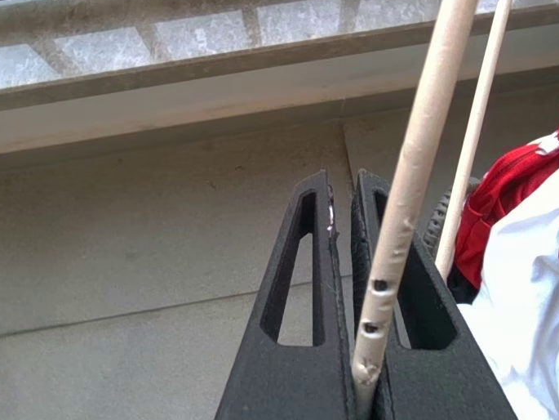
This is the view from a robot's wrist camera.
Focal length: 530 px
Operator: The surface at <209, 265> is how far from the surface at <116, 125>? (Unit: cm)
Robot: About 23.5 centimeters.
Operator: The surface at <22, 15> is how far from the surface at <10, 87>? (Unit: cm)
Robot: About 7.9 centimeters.
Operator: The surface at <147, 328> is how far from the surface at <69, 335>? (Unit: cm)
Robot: About 11.2 centimeters.
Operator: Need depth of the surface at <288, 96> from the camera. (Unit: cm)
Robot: Estimated at 72.3 centimeters.
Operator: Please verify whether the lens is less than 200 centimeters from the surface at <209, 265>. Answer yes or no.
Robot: yes
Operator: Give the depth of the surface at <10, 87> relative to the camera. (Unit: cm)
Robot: It's 55.0 centimeters away.
